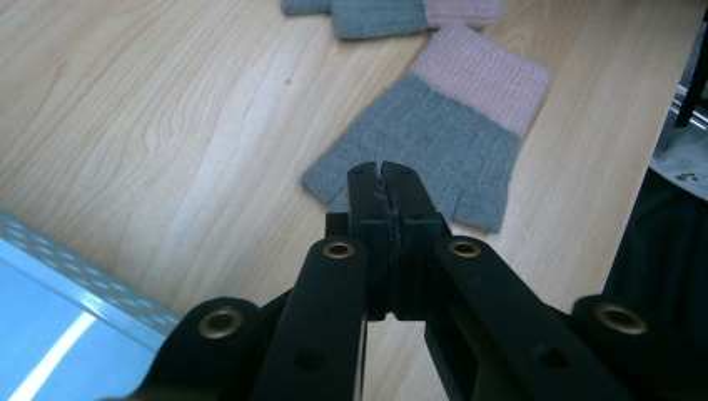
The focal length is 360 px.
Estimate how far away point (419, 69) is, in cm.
23.1
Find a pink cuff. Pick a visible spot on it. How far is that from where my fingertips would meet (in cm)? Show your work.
Where the fingertips would meet: at (370, 184), depth: about 10.8 cm
Pink cuff: at (480, 74), depth: about 22.9 cm
Ahead = object depth - fingertip depth = 22.9 - 10.8 = 12.1 cm
Right of the fingertips: about 7.5 cm
Down from the fingertips: about -7.5 cm
Total distance = sqrt(ahead^2 + right^2 + down^2) = sqrt(12.1^2 + 7.5^2 + (-7.5)^2) = 16.1 cm
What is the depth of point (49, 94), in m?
0.218
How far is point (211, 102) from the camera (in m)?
0.226
